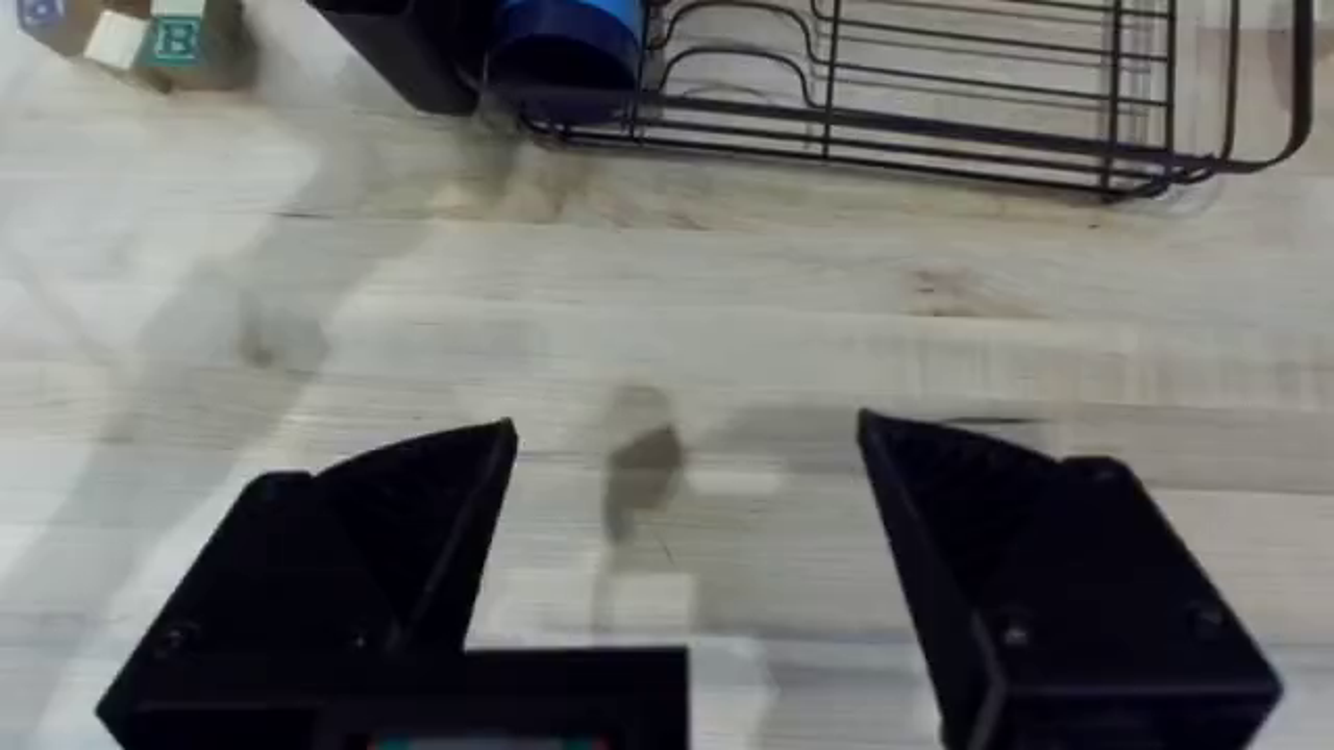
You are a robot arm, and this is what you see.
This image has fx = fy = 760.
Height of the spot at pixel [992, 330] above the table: 0.000 m
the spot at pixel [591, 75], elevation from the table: 0.068 m
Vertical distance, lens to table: 0.431 m
